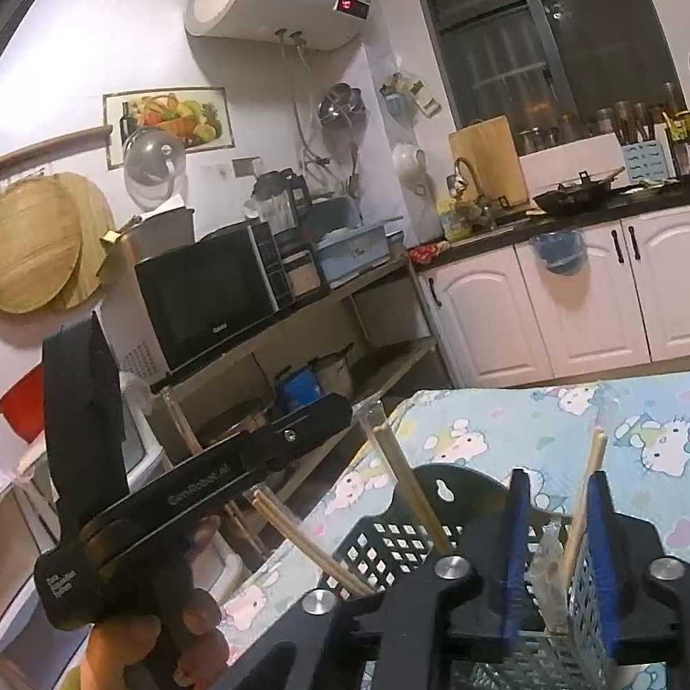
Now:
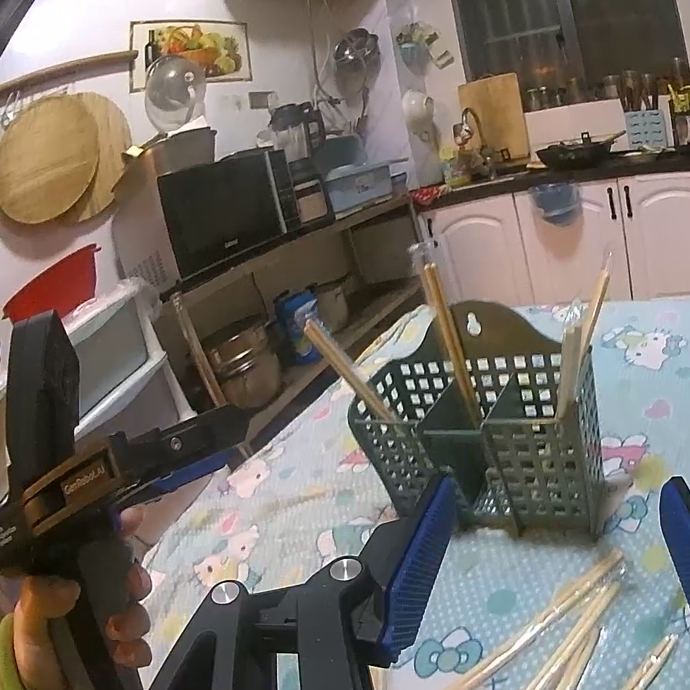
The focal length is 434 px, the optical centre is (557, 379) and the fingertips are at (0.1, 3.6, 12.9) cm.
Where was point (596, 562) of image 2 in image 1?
out of view
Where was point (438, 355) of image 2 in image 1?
[411, 519]
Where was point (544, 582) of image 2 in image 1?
out of view
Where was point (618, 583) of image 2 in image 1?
out of view
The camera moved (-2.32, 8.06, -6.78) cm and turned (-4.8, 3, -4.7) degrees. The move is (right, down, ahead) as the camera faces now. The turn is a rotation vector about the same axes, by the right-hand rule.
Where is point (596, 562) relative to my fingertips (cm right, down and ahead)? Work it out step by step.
Same point in image 1: out of view, so can't triangulate
Depth ≈ 28.0 cm
Right of the camera ≈ 2.7 cm
Down from the camera ≈ 12.7 cm
Offset = (right, down, depth) - fingertips = (2.7, 12.7, 28.0) - (0.1, 3.6, 12.9) = (2.6, 9.1, 15.1) cm
Between the fingers? no
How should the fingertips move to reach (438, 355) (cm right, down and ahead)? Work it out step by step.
Same point in image 1: (411, 519)
Lens distortion: too large to triangulate
Depth ≈ 33.5 cm
Right of the camera ≈ -9.5 cm
Down from the camera ≈ -1.9 cm
Offset = (right, down, depth) - fingertips = (-9.5, -1.9, 33.5) - (0.1, 3.6, 12.9) = (-9.6, -5.5, 20.6) cm
Between the fingers? no
